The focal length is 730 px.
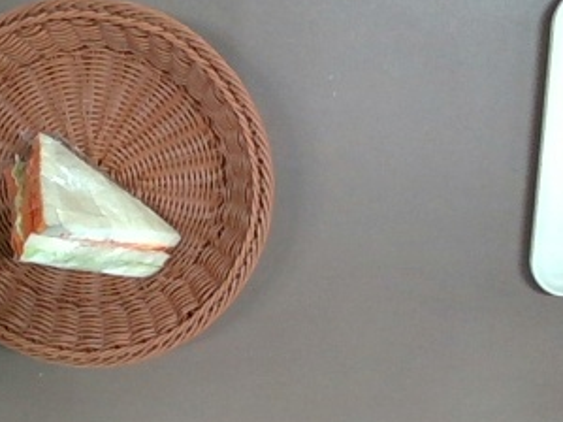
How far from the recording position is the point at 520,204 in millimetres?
663

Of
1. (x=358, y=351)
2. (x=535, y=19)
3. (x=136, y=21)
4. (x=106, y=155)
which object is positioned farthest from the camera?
(x=358, y=351)

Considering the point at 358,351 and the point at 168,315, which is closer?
the point at 168,315

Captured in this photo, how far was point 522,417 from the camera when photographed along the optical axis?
0.706 metres

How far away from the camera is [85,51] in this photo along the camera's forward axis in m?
0.571

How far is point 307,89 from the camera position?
2.030 feet

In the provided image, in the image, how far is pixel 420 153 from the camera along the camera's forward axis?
0.642 meters

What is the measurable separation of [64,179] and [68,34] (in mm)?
116

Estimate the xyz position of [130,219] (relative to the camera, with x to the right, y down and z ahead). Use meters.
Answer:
(-0.117, 0.007, 0.554)

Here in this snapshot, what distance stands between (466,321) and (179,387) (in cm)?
26.4

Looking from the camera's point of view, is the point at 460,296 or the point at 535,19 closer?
the point at 535,19

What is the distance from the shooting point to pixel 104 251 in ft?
1.753

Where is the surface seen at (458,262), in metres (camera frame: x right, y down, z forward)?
(0.153, 0.046, 0.667)

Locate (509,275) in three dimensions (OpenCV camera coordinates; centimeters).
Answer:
(19.8, 5.8, 67.5)

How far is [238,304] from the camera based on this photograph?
64.9cm

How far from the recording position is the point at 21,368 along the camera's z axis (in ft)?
2.084

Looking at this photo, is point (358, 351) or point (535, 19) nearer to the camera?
point (535, 19)

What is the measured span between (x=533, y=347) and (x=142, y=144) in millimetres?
397

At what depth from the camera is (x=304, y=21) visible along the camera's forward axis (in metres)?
0.607

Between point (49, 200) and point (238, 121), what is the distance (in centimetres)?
15.6

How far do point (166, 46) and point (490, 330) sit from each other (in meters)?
0.383

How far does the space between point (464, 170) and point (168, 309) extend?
0.915 ft

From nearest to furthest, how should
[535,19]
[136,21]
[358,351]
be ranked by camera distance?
[136,21]
[535,19]
[358,351]
